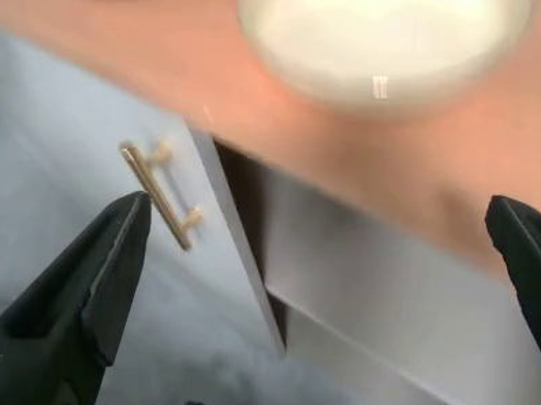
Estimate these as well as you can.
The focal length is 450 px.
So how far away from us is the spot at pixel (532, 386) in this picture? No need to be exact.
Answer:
48 centimeters
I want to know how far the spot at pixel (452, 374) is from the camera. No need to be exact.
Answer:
50 centimeters
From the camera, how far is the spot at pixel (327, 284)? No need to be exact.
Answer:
58 centimeters
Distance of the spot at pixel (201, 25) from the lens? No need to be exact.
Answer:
28 centimeters
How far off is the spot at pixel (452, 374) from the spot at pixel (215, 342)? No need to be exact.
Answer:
60 centimeters
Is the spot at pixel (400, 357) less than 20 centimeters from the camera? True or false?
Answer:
false
